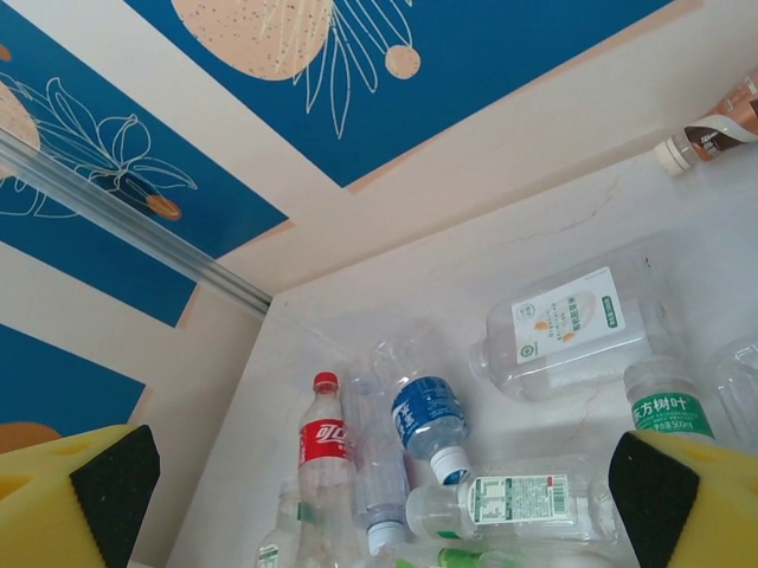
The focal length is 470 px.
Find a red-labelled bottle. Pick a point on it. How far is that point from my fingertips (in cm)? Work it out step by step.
Where the fingertips would meet: at (383, 450), depth ≈ 9.4 cm
Red-labelled bottle: at (323, 438), depth ≈ 48.9 cm
Forward = object depth - fingertip depth = 48.9 - 9.4 = 39.5 cm
Right of the fingertips ≈ -5.7 cm
Down from the fingertips ≈ 12.9 cm
Distance = √(forward² + right² + down²) = √(39.5² + (-5.7)² + 12.9²) = 41.9 cm
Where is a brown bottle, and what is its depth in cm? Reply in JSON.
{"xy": [717, 130], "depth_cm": 37.5}
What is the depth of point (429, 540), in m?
0.365
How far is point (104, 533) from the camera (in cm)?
7.9
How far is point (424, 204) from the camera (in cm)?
60.9
